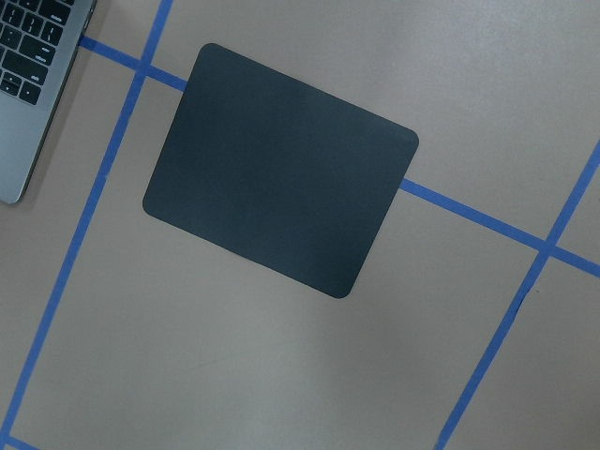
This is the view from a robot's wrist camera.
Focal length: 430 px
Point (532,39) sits 36.1 cm from the camera.
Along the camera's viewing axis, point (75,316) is 41.7 cm out.
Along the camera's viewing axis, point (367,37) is 36.9 cm out.
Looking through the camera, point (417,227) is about 38.6 cm away.
